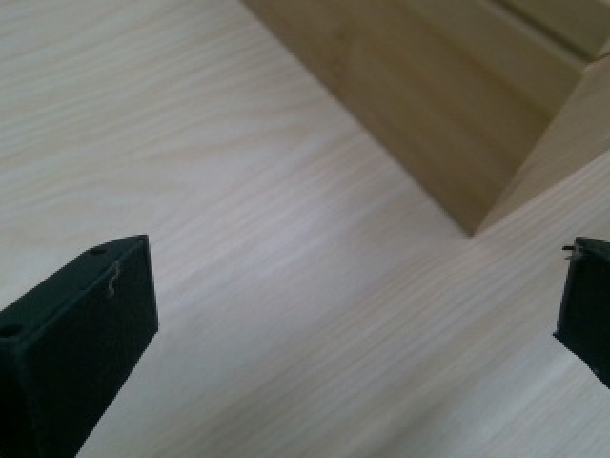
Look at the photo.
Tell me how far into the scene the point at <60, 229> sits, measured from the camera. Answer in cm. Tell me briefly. It's about 15.6 centimeters away.
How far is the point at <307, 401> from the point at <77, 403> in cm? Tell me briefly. That's roughly 7.5 centimeters.
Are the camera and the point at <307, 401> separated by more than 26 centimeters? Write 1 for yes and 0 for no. 0
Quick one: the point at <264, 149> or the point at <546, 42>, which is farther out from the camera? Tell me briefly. The point at <264, 149>, I'd say.
